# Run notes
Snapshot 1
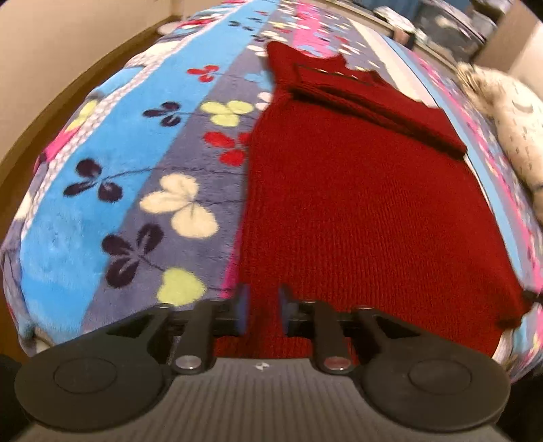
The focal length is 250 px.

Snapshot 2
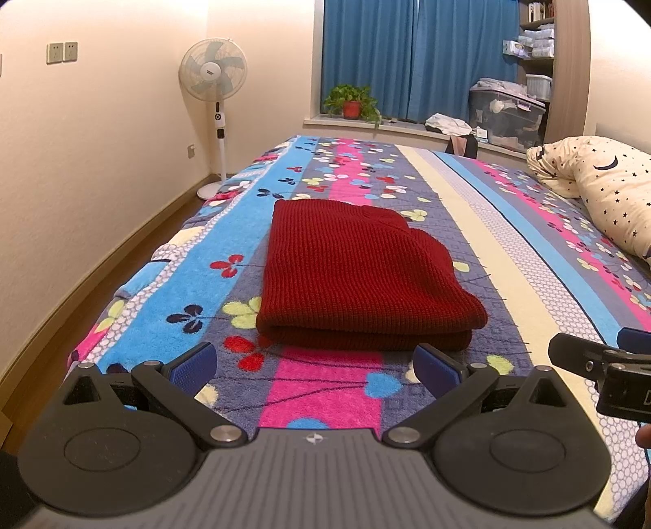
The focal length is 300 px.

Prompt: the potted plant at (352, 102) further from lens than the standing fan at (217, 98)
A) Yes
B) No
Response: A

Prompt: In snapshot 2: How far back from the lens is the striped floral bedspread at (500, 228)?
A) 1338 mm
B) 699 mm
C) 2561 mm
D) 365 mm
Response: B

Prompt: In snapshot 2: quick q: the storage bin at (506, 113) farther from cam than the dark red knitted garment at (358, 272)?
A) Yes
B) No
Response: A

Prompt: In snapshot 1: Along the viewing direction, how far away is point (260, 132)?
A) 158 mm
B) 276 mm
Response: B

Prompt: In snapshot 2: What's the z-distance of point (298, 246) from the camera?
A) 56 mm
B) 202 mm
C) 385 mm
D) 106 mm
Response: C

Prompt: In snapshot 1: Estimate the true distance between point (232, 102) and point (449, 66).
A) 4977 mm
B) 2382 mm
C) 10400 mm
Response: B

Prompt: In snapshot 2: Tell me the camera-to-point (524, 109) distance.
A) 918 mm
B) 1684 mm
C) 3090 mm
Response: B

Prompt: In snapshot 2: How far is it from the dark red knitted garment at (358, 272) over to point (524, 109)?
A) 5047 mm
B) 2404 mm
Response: B

